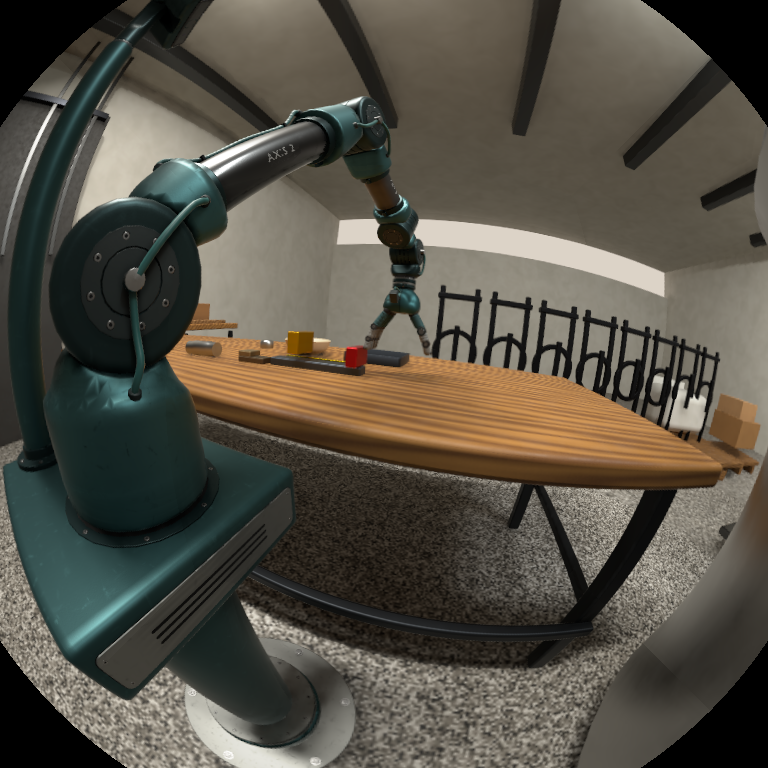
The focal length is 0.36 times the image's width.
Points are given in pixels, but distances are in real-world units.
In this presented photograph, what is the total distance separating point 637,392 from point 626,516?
1.53 meters

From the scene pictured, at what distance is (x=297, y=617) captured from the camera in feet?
2.27

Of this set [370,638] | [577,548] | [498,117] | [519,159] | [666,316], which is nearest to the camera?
[370,638]

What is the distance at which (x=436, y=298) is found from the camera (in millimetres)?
6889

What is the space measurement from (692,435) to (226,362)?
16.265ft

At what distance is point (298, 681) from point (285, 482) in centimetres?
65.9

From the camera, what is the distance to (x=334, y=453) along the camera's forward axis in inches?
78.94

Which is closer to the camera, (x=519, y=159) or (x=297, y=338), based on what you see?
(x=297, y=338)

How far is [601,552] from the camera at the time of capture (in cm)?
95.5

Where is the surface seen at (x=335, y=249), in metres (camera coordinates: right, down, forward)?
(-1.391, -3.857, 7.273)

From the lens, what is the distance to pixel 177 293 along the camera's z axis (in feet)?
0.51

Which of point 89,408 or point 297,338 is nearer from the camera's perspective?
point 89,408

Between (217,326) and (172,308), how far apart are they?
2.34 m

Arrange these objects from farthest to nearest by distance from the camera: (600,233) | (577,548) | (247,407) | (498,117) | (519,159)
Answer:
(600,233)
(519,159)
(498,117)
(577,548)
(247,407)

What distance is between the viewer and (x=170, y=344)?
160 mm

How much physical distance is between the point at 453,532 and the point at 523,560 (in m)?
0.39

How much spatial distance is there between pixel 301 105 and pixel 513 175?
3.70m

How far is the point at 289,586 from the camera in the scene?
551 mm

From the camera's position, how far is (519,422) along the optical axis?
43.7cm

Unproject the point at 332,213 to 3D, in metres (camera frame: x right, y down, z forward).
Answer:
(-1.439, -4.765, 6.692)

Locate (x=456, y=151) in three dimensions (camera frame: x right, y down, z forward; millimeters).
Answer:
(1180, -3785, 3315)

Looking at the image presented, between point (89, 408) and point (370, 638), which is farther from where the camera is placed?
point (370, 638)

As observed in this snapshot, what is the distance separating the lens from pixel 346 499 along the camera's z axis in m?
1.46
